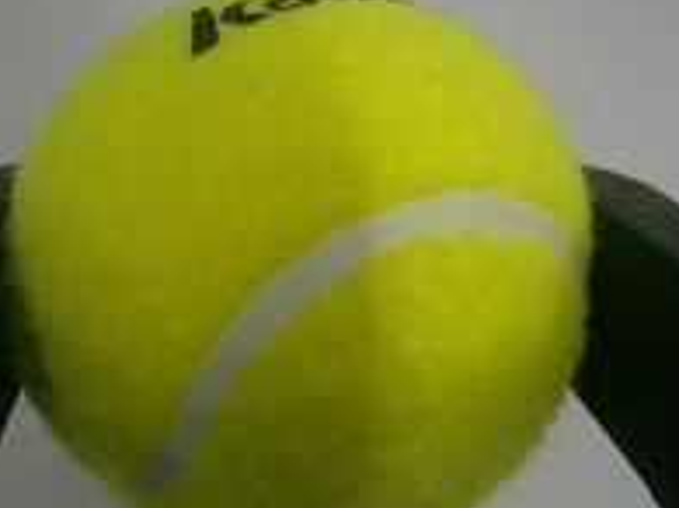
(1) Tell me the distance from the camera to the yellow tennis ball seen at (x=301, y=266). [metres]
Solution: 0.059 m
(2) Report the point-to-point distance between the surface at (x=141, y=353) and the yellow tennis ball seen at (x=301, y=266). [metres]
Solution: 0.015 m
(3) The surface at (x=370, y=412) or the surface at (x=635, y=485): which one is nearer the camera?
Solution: The surface at (x=370, y=412)
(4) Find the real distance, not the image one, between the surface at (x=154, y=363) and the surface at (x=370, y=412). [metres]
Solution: 0.018 m
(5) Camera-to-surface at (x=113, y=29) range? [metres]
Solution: 0.190 m
